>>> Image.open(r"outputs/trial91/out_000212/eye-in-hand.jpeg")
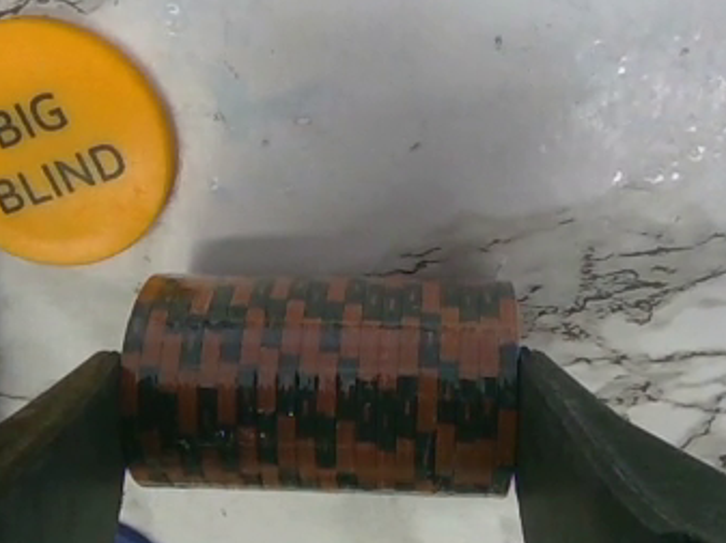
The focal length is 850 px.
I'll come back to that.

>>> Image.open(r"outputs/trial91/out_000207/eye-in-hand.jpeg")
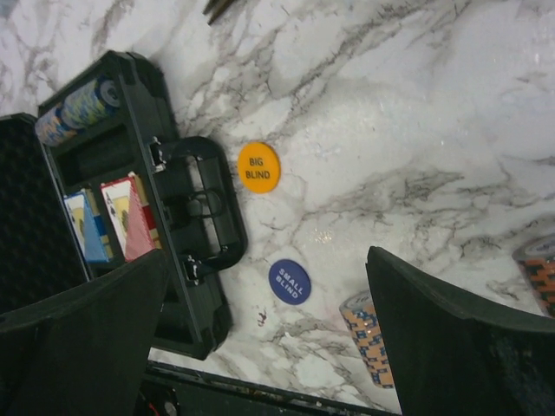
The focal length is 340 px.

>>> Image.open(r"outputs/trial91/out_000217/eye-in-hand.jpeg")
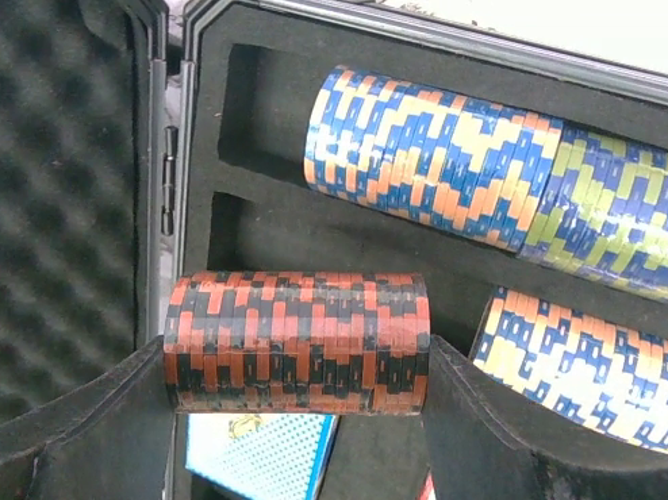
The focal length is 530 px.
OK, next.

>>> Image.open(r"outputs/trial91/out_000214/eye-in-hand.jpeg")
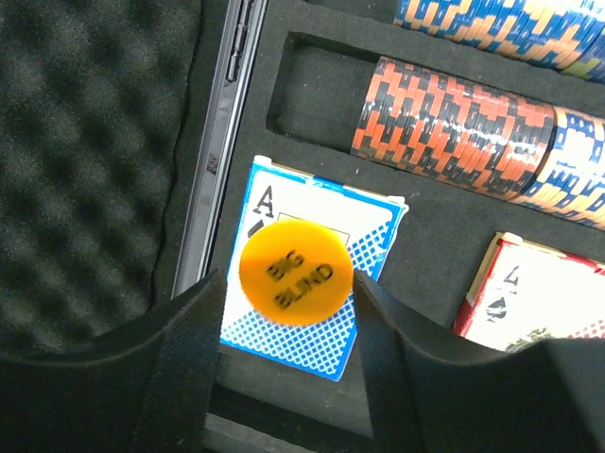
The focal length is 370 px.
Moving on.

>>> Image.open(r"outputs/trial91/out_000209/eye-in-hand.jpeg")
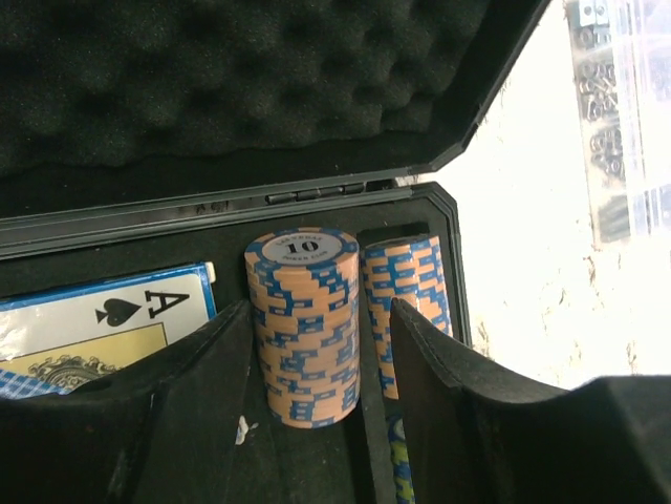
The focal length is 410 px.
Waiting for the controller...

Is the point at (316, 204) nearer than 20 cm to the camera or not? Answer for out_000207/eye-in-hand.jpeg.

no

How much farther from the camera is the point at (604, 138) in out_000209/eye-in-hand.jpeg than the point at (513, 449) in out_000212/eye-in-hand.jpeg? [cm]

17.1

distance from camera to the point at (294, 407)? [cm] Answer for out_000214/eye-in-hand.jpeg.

21.9

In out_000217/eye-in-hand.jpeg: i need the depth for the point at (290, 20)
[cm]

16.2

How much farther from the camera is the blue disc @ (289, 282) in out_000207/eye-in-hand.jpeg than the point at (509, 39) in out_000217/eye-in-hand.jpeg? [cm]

18.5

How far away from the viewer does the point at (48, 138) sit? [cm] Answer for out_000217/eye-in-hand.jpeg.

19.1

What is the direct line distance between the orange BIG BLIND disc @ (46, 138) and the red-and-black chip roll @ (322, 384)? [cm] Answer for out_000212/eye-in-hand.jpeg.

7.2

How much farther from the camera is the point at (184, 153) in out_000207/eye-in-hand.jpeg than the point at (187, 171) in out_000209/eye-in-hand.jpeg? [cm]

18.6

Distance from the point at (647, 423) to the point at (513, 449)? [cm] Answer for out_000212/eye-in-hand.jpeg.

6.0

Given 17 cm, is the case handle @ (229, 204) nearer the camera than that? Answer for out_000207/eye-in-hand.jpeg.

no

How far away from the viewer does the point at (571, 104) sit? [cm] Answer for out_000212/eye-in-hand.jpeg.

15.2

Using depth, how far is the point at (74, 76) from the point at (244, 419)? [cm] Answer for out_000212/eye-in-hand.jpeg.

7.0

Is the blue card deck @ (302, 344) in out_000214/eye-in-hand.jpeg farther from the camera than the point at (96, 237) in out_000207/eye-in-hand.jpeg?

no

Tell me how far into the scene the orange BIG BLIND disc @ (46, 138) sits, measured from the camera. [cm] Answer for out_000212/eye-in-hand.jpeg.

15.8

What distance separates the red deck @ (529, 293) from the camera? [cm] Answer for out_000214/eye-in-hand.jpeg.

15.3

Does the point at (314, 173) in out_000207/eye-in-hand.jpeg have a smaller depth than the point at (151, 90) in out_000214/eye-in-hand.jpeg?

no

